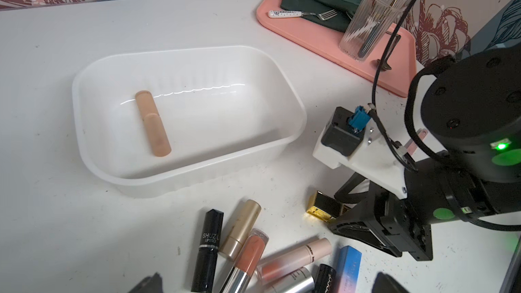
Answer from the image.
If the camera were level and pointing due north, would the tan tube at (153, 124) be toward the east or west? west
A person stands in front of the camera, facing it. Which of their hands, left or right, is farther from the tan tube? left
